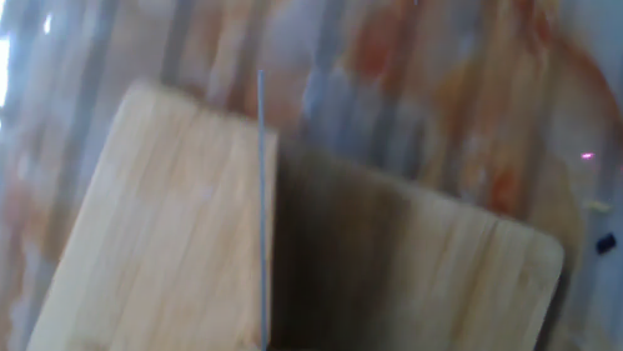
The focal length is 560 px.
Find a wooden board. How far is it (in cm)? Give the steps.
Location: (416, 279)
Edge pixels: (275, 257), (532, 348)
Span in pixels = sqrt((532 - 275)**2 + (348 - 257)**2) = 273 px
Actual span ~ 13.5 cm
Distance from the camera = focal length * actual span / span in pixels = 560 * 13.5 / 273 = 27.7 cm
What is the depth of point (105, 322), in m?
0.283
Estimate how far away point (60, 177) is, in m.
0.303
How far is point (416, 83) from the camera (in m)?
0.302
